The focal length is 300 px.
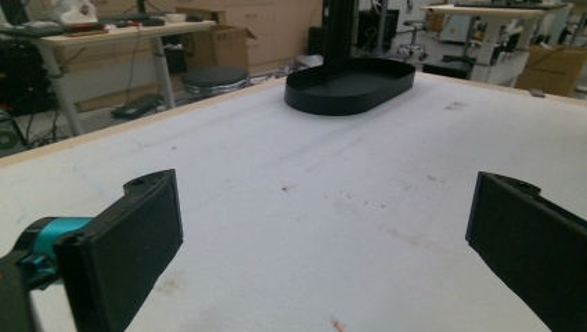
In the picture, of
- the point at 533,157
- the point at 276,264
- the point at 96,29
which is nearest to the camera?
the point at 276,264

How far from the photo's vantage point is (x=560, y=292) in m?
0.062

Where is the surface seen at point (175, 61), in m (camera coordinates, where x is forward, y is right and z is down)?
(2.191, -0.868, -0.767)

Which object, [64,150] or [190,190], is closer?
[190,190]

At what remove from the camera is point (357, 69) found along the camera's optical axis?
2.144 ft

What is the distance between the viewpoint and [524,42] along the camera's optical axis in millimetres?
2380

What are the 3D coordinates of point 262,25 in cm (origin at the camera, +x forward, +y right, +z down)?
(274.3, -28.7, -128.8)

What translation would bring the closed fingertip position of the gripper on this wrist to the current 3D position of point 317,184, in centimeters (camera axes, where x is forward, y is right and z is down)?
(17.9, 1.4, 1.1)

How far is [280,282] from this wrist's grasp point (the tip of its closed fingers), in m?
0.108

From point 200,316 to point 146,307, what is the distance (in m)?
0.034

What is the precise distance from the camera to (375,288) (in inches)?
7.56

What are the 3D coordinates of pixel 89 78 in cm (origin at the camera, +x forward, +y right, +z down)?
(170.8, -117.1, -50.5)

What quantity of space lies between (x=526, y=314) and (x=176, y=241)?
0.207m

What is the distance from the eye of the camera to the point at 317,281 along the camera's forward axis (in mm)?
197

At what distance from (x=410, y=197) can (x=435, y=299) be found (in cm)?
10.8

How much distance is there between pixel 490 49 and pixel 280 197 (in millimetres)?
2122

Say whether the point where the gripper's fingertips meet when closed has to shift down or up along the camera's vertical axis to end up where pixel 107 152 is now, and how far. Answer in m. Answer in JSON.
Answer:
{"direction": "up", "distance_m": 0.023}

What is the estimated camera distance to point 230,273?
202mm

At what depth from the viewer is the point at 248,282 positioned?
19.5 cm

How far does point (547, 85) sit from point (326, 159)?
2.912m

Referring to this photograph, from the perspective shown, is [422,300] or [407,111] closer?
[422,300]

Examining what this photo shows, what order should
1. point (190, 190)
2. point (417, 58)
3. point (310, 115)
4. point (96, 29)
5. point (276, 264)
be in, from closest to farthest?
point (276, 264) < point (190, 190) < point (310, 115) < point (96, 29) < point (417, 58)

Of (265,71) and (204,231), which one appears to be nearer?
(204,231)

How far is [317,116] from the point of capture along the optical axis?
0.440 m

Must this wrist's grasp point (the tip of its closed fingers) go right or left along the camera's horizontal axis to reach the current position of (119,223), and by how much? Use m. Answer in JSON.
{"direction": "left", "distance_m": 0.044}

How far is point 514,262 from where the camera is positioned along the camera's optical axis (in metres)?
0.074

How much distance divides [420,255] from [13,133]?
1.710 m
